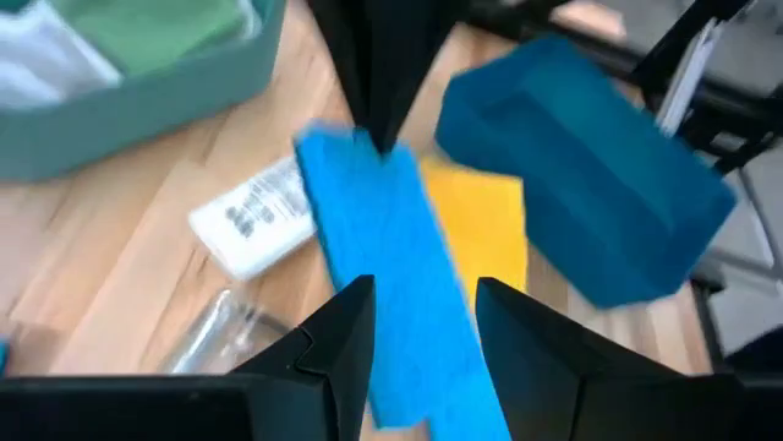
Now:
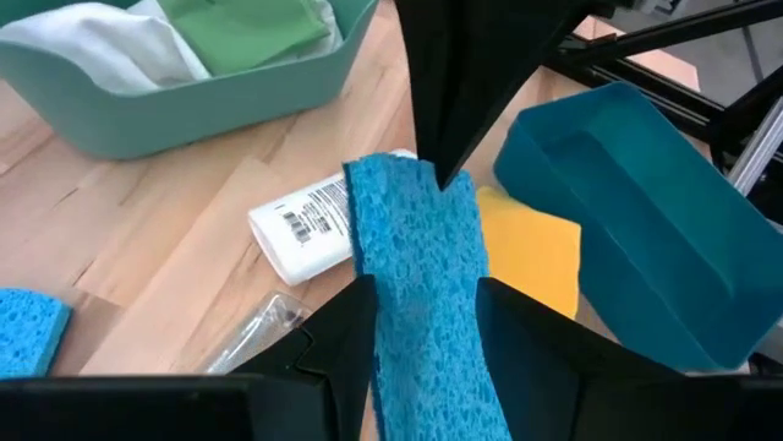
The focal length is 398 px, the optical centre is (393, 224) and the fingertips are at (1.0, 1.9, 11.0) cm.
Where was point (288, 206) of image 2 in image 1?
[229, 201]
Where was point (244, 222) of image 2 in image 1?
[185, 226]
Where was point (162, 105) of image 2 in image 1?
[73, 116]
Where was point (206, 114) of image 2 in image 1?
[126, 120]
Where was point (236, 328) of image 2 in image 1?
[189, 331]
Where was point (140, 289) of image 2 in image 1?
[83, 310]
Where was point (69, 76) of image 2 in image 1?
out of view
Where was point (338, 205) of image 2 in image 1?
[280, 191]
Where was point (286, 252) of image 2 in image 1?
[232, 249]
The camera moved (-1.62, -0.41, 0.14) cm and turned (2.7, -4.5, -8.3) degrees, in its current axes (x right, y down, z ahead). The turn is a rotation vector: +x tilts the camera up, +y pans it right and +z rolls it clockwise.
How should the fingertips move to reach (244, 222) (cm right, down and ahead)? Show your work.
In image 1: (185, 226)
Lens distortion: small
Corrected for the turn = (185, 226) rotated by (-2.7, 4.5, 8.3) degrees = (224, 218)
Parallax in x = 224 - 244 = -20 px
Pixels from centre = 224 - 393 = -169 px
Depth = (focal length · move right - pixels from centre · move ahead) / parallax = (398 · (-1.62) - (-169) · 0.14) / (-20) = (-644.76 - (-23.66)) / (-20) = -621.1 / (-20) = 31.1 cm
Right of the camera ≈ -11.8 cm
Down from the camera ≈ -0.1 cm
Offset = (right, down, depth) - fingertips = (-11.8, -0.1, 31.1) - (1.0, 1.9, 11.0) = (-12.8, -2.0, 20.1) cm
Between the fingers? no
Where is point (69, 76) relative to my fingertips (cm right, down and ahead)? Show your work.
In image 1: out of view, so can't triangulate
Depth by eye ≈ 22.3 cm
Right of the camera ≈ -18.5 cm
Down from the camera ≈ -8.4 cm
Offset = (right, down, depth) - fingertips = (-18.5, -8.4, 22.3) - (1.0, 1.9, 11.0) = (-19.5, -10.3, 11.3) cm
Between the fingers? no
